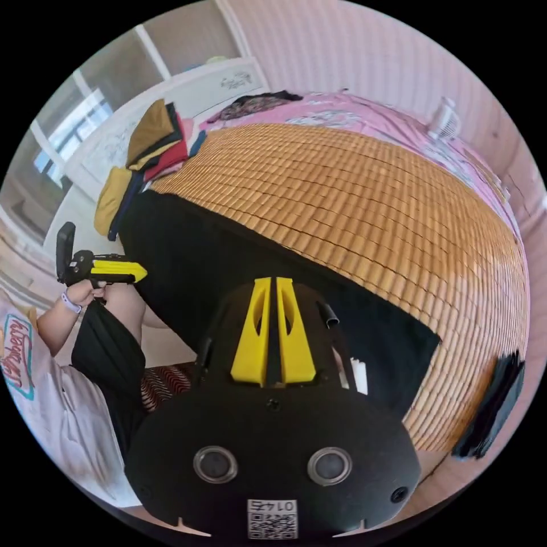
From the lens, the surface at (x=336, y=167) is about 36 centimetres away.
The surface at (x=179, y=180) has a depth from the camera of 52 centimetres.
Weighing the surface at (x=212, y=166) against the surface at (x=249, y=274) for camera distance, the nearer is the surface at (x=249, y=274).
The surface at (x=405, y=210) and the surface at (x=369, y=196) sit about 9 centimetres from each other.
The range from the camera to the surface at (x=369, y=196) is 31 centimetres.
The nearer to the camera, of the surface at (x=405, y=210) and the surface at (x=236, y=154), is the surface at (x=405, y=210).
